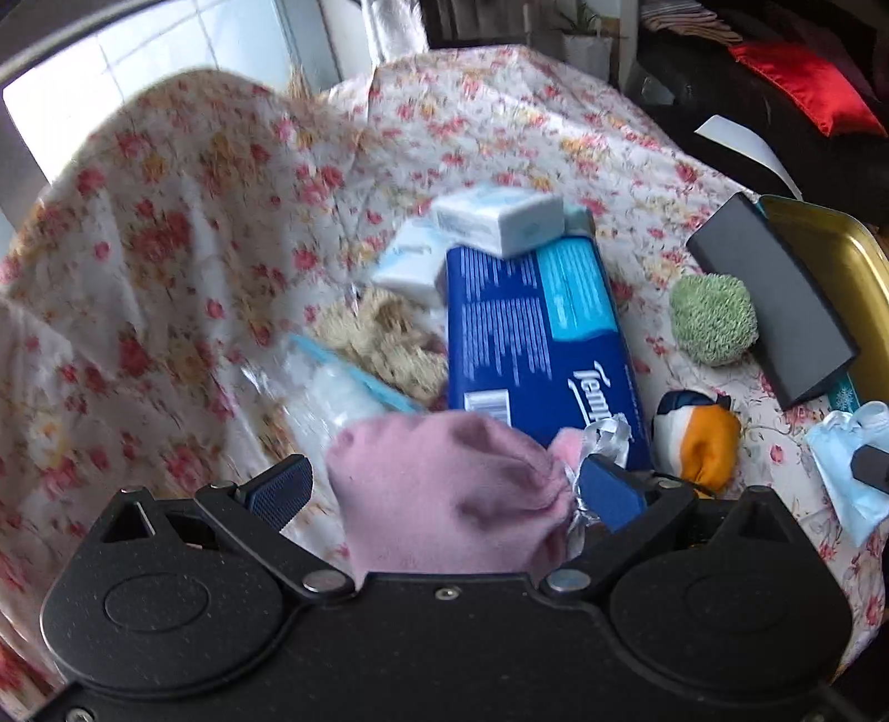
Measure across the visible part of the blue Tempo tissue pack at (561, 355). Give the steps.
Physical span ≈ 8.9 cm
Opposite edges: (448, 371), (627, 346)
Apparent span = √((627 - 448)² + (371 - 346)²) = 181 px
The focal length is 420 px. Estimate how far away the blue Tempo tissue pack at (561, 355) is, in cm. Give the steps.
Depth = focal length × physical span / apparent span = 420 × 8.9 / 181 = 20.7 cm
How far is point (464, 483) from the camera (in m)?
0.118
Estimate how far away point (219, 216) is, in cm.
26.6
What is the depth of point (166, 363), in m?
0.213
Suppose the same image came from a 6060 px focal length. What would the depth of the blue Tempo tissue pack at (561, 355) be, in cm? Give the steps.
Depth = focal length × physical span / apparent span = 6060 × 8.9 / 181 = 298.0 cm
